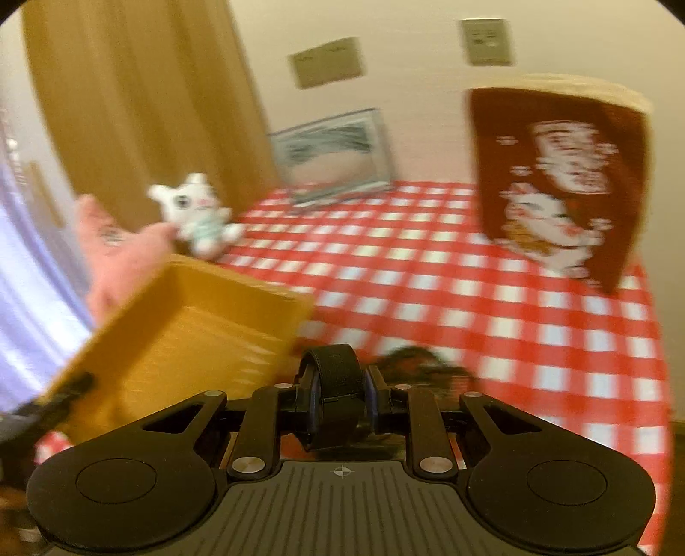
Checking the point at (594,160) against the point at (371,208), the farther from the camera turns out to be the point at (371,208).
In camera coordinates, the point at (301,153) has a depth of 0.582 m.
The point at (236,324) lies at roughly 0.400 m from the camera.
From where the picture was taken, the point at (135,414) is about 0.297 m away.
